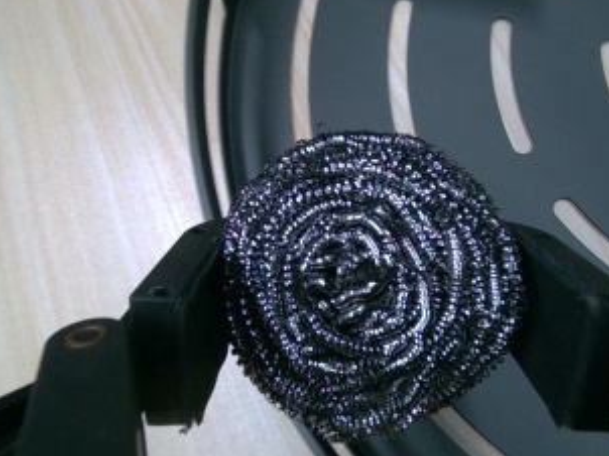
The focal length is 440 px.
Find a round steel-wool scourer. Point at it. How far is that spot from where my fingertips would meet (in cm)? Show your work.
Where the fingertips would meet: pixel (354, 241), depth ≈ 11.2 cm
Round steel-wool scourer: pixel (376, 281), depth ≈ 6.8 cm
Forward = object depth - fingertip depth = 6.8 - 11.2 = -4.4 cm
Right of the fingertips ≈ 0.0 cm
Down from the fingertips ≈ 0.4 cm
Total distance = √(forward² + right² + down²) = √((-4.4)² + 0.0² + 0.4²) = 4.4 cm
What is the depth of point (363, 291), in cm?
6.8
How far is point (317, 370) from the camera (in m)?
0.070
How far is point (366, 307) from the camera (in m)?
0.068
